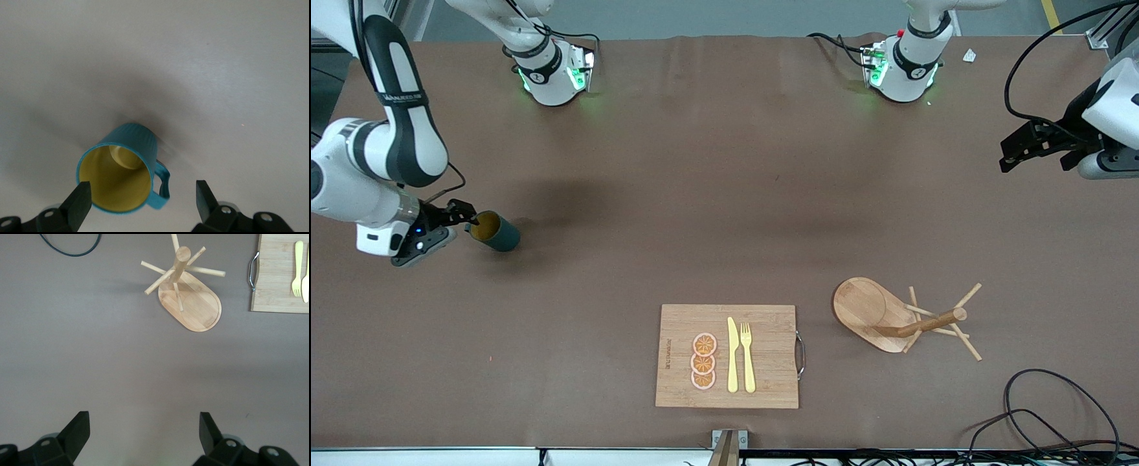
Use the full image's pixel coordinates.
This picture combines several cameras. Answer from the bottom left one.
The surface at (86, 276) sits 59.2 cm from the camera.
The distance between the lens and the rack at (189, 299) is 59.2 cm.
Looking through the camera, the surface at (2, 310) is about 60.9 cm away.
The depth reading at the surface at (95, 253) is 58.1 cm.
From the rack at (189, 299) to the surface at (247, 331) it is 22.3 cm.
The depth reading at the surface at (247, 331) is 61.4 cm.
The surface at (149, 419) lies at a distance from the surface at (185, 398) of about 14.9 cm.
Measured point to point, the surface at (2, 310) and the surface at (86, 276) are 30.2 cm apart.
